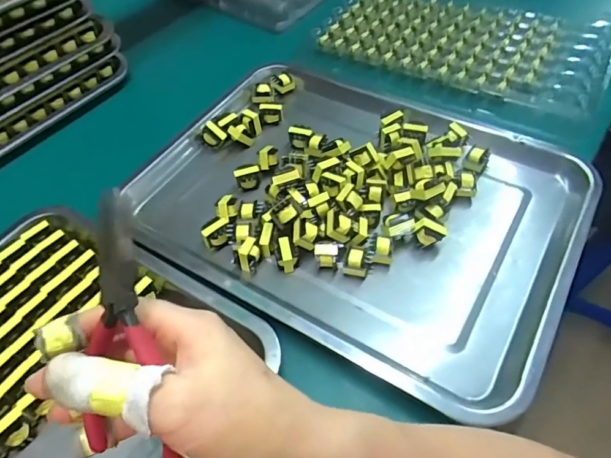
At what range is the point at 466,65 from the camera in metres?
0.537

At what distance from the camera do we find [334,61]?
585mm

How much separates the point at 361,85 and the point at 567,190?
25.8cm

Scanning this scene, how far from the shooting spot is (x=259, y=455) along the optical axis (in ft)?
0.604

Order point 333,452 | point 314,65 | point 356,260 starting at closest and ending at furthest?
point 333,452, point 356,260, point 314,65

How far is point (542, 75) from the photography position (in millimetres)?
526

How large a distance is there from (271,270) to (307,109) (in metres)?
0.245

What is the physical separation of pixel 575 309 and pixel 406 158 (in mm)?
866

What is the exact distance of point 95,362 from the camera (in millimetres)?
183

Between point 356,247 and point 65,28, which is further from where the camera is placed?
point 65,28

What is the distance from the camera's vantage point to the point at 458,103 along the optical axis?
1.729ft

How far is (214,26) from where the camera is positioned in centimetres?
65.8

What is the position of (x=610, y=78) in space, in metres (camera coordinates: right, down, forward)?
(0.354, -0.174, 0.536)

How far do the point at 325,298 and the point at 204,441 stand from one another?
0.220 meters

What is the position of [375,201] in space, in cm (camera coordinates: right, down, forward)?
(6.5, -2.5, 42.3)

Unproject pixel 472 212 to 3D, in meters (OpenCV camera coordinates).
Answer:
(0.157, -0.016, 0.435)

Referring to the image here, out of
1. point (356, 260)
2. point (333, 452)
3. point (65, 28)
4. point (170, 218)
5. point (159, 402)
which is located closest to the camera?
point (159, 402)

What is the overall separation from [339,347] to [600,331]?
0.981 metres

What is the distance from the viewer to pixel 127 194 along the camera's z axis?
434 millimetres

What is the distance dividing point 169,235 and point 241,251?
8.7 cm

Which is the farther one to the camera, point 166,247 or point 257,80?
point 257,80

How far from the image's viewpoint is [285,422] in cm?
19.1

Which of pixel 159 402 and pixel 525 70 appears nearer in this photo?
pixel 159 402
